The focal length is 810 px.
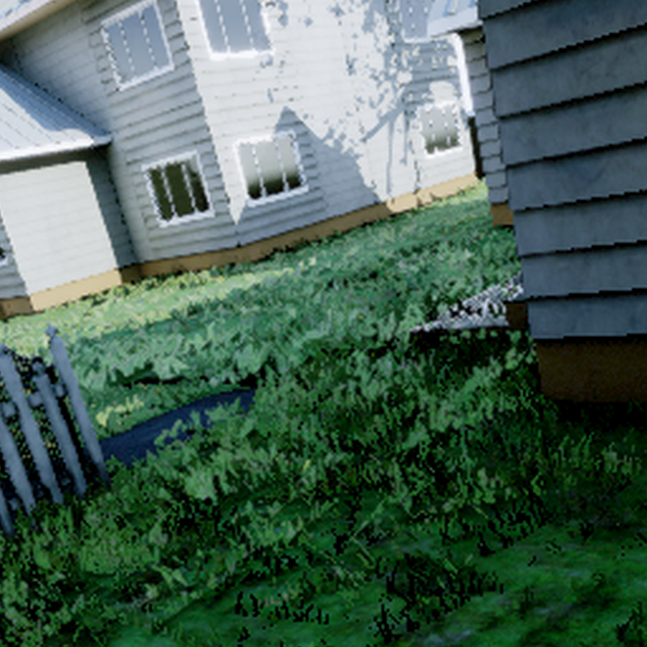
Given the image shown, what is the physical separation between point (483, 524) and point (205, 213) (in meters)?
15.4

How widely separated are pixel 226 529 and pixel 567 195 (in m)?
2.56

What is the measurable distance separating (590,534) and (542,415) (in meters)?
1.62

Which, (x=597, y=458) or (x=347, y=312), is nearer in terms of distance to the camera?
(x=597, y=458)

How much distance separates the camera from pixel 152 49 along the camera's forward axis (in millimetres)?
17980

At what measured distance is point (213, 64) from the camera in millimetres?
17717

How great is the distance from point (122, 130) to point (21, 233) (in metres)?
3.30

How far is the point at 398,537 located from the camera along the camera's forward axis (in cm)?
370

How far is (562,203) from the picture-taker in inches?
175

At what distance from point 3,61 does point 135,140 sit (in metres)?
4.97

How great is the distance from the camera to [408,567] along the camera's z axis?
339cm

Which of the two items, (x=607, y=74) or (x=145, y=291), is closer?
(x=607, y=74)

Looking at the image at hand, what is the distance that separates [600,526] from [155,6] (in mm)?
16477

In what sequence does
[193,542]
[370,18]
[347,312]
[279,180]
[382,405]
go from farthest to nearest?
1. [370,18]
2. [279,180]
3. [347,312]
4. [382,405]
5. [193,542]

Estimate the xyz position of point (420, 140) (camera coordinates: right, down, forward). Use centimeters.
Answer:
(273, -489, 2305)

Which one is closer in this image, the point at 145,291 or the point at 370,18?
the point at 145,291

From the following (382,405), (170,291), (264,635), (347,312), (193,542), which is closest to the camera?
(264,635)

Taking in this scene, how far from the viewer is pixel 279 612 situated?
323 cm

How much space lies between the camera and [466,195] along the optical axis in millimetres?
22900

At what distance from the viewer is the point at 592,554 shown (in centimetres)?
311

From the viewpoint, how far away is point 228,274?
16658 mm

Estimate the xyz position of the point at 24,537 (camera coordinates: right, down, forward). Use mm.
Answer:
(-1820, 1321, 4879)

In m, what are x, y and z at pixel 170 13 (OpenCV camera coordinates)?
(-3.00, -6.03, 17.28)
